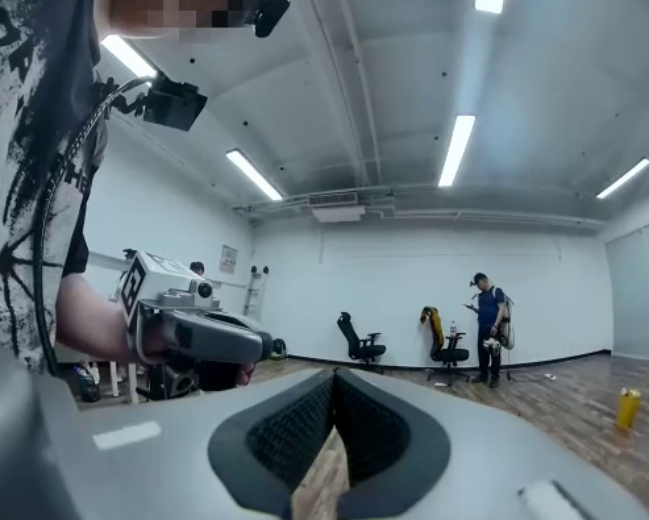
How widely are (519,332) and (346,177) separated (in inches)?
174.48

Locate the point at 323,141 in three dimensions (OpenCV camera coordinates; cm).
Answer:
(-3.9, -183.9, 285.8)

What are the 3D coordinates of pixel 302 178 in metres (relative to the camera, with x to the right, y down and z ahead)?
(-0.442, -1.582, 3.728)

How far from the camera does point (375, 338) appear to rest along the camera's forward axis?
3.508m

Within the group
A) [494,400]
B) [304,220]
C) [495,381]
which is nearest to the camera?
[494,400]

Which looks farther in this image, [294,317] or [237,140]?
[294,317]

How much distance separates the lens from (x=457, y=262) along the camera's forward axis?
332.2 centimetres

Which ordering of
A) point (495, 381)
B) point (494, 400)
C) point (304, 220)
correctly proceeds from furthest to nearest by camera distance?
1. point (304, 220)
2. point (495, 381)
3. point (494, 400)

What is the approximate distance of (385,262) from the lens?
379.9cm

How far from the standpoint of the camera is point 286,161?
328.8 centimetres

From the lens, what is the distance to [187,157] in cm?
281.0

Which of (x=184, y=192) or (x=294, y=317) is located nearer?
(x=184, y=192)

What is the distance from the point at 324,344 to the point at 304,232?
249.4 cm

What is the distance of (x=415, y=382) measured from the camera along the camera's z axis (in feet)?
8.366

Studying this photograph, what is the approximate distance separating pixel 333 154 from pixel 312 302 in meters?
2.836

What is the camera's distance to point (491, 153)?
255.6cm

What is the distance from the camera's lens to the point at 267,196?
4097 millimetres

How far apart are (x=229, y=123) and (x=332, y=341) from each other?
4.119m

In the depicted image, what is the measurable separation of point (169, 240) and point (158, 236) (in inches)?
7.91

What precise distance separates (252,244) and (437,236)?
4281mm

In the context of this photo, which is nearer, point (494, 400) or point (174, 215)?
point (494, 400)

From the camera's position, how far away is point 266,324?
14.195 ft

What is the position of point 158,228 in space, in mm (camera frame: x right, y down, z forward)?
(-2684, -537, 2724)
